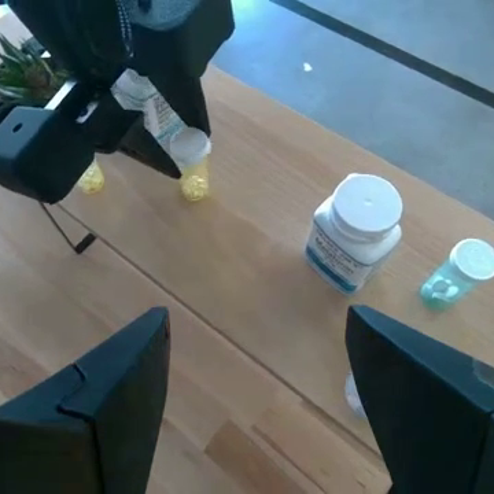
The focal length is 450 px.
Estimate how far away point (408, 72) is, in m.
1.764
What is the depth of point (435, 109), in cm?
167.3
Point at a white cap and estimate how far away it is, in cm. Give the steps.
Position in the image: (475, 258)
Endpoints: (459, 242), (493, 277)
Apparent size = √((493 − 459)² + (277 − 242)²) = 49 px
Actual size ≈ 2.7 cm
Depth = focal length × actual size / apparent size = 450 × 2.7 / 49 = 24.8 cm
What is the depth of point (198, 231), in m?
0.345
